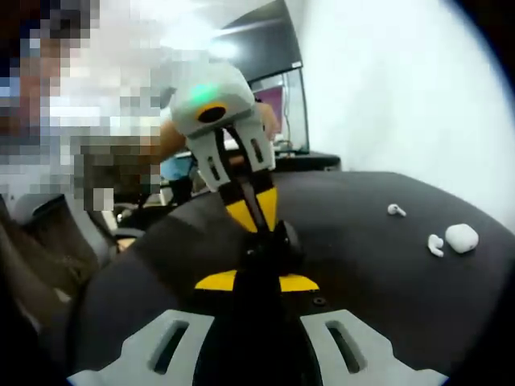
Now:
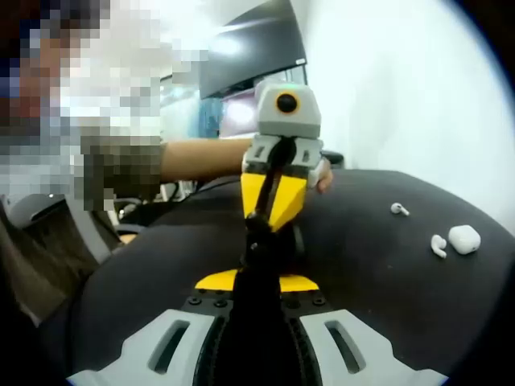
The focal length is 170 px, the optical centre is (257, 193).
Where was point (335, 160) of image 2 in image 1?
[331, 162]
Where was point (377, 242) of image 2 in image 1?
[375, 242]
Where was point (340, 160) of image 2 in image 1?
[337, 162]
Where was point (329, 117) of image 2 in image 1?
[325, 119]
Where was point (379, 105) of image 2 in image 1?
[375, 108]
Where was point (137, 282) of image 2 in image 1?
[136, 284]
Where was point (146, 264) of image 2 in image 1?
[144, 266]
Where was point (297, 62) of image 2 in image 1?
[293, 65]
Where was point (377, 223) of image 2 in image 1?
[374, 224]
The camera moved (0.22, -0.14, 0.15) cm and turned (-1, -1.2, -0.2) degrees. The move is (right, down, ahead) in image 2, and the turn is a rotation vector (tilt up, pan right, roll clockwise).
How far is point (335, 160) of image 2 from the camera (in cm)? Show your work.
Match in image 1: (331, 162)
Lens distortion: too large to triangulate
Depth ≈ 118.2 cm
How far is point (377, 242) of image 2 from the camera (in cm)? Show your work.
Match in image 1: (375, 242)
Lens distortion: too large to triangulate
Depth ≈ 14.5 cm
